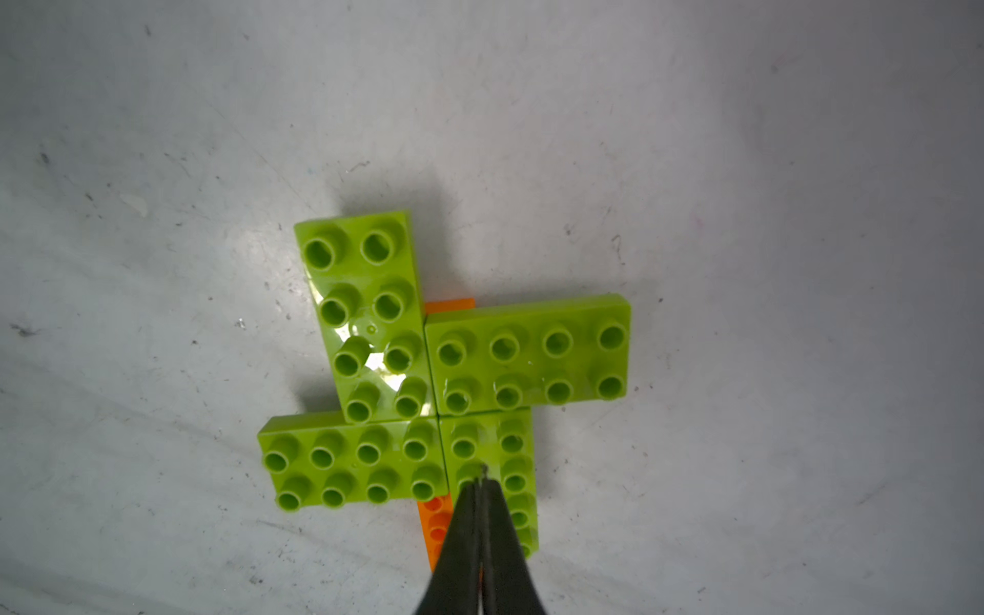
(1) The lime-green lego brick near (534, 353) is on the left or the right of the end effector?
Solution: right
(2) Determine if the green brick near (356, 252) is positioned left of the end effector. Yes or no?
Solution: Yes
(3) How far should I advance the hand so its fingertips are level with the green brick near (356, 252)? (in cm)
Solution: 3.1
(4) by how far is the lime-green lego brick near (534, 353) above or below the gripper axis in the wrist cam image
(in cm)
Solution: up by 2.8
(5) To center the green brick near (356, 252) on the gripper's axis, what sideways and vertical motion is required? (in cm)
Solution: left by 3.7; up by 5.7
